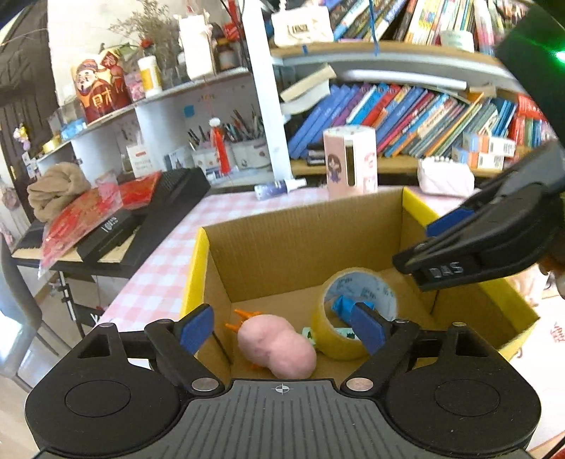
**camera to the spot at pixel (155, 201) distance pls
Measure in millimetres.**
569 mm, roughly.

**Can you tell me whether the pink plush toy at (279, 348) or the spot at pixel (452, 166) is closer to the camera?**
That's the pink plush toy at (279, 348).

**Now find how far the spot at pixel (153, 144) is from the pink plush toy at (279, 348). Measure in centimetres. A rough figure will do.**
Around 74 cm.

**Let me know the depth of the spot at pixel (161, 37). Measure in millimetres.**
It's roughly 521 mm from the lens.

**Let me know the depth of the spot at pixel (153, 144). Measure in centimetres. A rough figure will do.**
Estimated at 70 cm.

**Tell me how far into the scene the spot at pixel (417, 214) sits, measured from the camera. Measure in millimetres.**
That's 254 mm.

